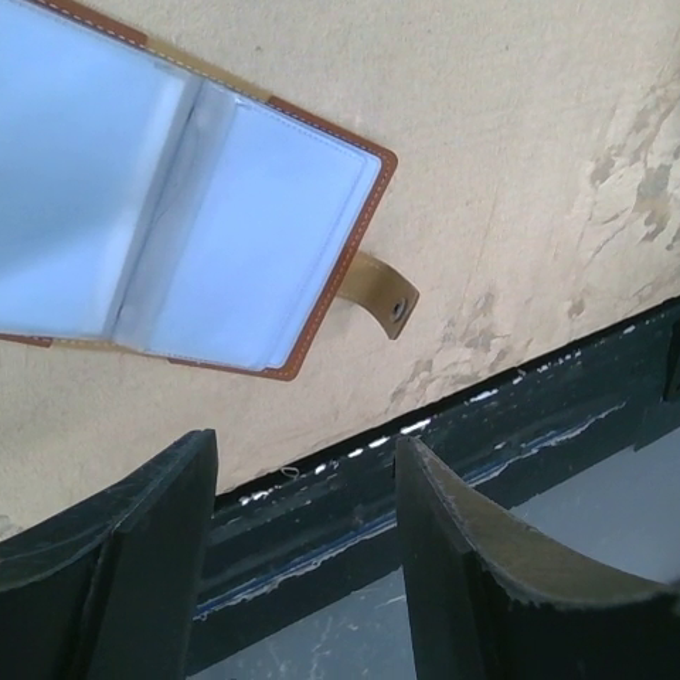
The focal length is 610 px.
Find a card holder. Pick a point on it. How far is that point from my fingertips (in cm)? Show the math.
Where the fingertips would meet: at (304, 445), depth ≈ 14.8 cm
Card holder: at (116, 204), depth ≈ 18.9 cm
Ahead = object depth - fingertip depth = 18.9 - 14.8 = 4.1 cm
Right of the fingertips ≈ -6.1 cm
Down from the fingertips ≈ -6.8 cm
Straight-line distance = √(ahead² + right² + down²) = √(4.1² + (-6.1)² + (-6.8)²) = 10.0 cm
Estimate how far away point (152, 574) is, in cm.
9.2
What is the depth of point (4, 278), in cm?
18.2
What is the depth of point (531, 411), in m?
0.371
